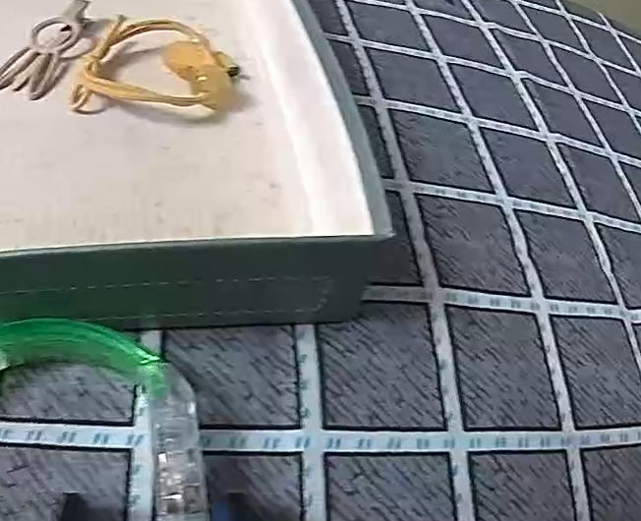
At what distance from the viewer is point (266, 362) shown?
0.15 meters

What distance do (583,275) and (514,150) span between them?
5.9 cm

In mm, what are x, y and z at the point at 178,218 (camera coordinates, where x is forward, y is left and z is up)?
(166, 39, 12)

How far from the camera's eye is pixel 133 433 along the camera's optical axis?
0.13 m

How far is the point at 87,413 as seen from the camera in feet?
0.42

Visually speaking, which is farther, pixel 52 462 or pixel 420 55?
pixel 420 55

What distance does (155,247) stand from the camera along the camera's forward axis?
117 millimetres

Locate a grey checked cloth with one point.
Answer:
(558, 380)

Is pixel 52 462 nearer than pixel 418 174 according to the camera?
Yes

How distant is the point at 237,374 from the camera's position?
0.470 feet

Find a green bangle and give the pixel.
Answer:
(8,468)

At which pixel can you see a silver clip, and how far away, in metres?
[39, 55], 0.193 metres

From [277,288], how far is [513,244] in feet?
0.32

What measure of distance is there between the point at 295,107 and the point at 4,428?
0.14m

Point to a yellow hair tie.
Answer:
(165, 82)

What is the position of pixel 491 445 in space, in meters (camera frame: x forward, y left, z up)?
(0.150, -0.047, -0.046)

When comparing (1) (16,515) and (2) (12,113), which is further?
(2) (12,113)

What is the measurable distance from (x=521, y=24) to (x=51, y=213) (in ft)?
0.91

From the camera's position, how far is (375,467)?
138mm

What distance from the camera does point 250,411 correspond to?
0.455 feet

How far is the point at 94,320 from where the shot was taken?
0.441ft
